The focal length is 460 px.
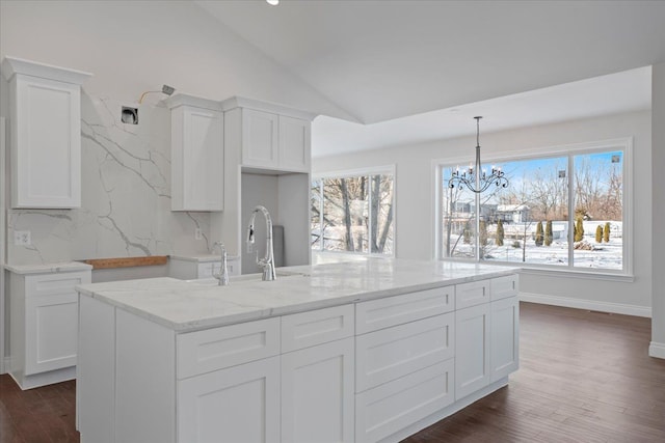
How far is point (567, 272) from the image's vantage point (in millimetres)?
6145

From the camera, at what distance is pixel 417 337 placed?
2.43 meters

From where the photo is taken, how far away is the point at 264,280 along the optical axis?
2.56 metres

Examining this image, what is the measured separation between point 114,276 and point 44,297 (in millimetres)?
823

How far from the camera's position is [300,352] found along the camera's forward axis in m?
1.86

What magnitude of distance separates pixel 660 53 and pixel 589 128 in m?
2.31

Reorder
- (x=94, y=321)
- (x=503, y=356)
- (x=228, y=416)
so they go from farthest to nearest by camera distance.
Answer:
(x=503, y=356) → (x=94, y=321) → (x=228, y=416)

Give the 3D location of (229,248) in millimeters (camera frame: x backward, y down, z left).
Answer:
(-4473, 262, 1002)

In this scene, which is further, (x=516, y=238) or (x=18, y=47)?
(x=516, y=238)

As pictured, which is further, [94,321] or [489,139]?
[489,139]

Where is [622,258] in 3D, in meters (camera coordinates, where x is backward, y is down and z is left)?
(-5.74, 0.46, -3.61)

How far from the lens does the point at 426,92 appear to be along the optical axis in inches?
202

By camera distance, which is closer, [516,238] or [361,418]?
[361,418]

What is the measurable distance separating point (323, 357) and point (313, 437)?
33 cm

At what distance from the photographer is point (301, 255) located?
200 inches

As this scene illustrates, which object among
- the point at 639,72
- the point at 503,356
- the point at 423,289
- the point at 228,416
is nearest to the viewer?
the point at 228,416

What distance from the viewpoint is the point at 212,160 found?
4.48 metres

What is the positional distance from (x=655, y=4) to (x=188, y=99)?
376 cm

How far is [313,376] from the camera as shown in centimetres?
191

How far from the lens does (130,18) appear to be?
4.25 m

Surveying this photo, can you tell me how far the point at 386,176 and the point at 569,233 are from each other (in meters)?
3.26

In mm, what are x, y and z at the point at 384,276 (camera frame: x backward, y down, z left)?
(-2730, 326, -310)

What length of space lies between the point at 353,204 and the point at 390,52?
4.65m
